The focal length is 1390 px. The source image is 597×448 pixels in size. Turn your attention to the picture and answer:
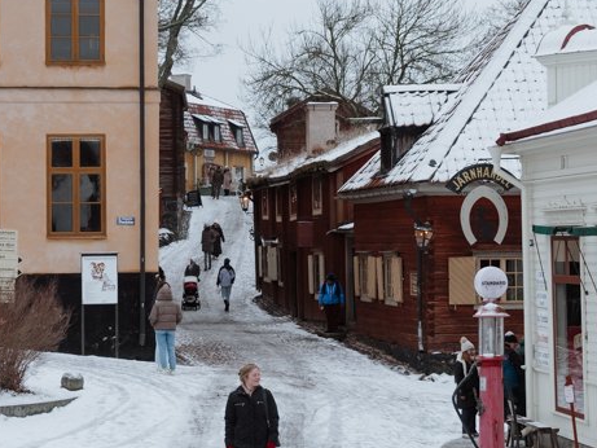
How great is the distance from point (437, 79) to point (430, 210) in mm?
26388

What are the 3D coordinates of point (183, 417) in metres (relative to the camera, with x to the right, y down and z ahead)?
(-1.67, 2.81, 20.27)

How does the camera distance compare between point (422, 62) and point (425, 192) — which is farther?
point (422, 62)

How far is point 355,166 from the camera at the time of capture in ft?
126

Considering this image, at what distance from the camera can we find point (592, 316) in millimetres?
16397

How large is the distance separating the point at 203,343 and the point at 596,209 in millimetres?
18273

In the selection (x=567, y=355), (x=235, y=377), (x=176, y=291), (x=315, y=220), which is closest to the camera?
(x=567, y=355)

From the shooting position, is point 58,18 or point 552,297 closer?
point 552,297

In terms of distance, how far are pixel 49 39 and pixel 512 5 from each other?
3415 cm

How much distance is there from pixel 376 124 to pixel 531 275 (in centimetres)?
2665

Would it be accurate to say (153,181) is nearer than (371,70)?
Yes

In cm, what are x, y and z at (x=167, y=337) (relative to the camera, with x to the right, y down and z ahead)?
(-238, 206, 2543)

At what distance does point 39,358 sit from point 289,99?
36.2 metres

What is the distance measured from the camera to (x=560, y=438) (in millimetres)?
17341

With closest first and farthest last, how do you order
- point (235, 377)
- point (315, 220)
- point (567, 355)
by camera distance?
1. point (567, 355)
2. point (235, 377)
3. point (315, 220)

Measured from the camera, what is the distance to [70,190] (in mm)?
28342

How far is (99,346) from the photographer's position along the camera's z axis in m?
28.2

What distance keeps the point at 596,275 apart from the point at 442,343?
1270 cm

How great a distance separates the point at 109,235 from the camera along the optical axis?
2824 cm

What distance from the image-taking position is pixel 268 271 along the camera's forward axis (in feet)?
169

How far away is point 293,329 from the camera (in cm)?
3943

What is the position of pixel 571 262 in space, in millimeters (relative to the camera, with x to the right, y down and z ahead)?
(3364, 470, 17037)

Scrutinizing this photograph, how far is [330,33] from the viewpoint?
58.0 meters
